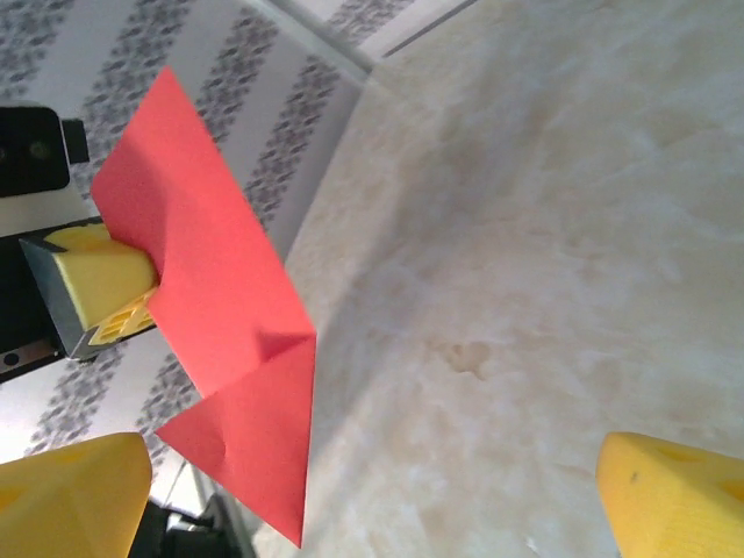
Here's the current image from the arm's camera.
How far does the arm still need to advance before the fingertips are even with the paper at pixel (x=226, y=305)? Report lengths in m. Tell me briefly.
Answer: Roughly 0.082m ahead of the tips.
Is the paper found on the right side of the jaws from the camera's view? Answer yes or no.
Answer: no
